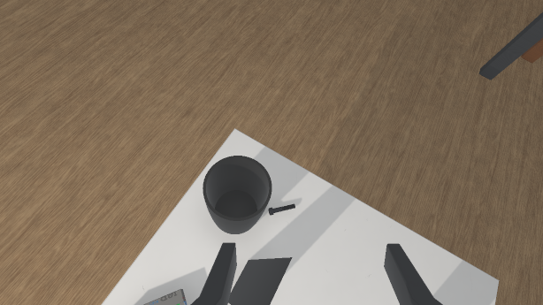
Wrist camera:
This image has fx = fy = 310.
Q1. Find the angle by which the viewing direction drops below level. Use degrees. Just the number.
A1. 64

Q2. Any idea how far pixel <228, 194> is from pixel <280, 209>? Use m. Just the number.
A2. 0.091

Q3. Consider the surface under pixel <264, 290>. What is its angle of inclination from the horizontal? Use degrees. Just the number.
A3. 79

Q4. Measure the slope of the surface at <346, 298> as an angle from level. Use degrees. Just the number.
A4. 0

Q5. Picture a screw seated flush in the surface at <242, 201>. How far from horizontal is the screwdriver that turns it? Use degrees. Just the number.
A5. 90

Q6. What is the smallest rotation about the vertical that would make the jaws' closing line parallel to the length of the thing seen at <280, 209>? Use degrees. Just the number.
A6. 16

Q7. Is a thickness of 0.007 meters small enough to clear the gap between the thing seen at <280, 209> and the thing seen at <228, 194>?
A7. yes

